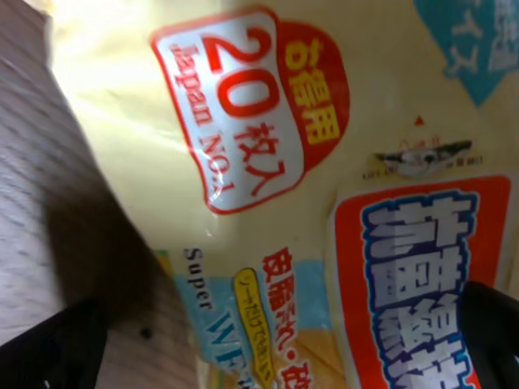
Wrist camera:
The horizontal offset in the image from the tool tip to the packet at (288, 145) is 0.4 centimetres right.
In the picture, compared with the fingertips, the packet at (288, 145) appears higher.
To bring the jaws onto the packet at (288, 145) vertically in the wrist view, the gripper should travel 4.9 centimetres up.
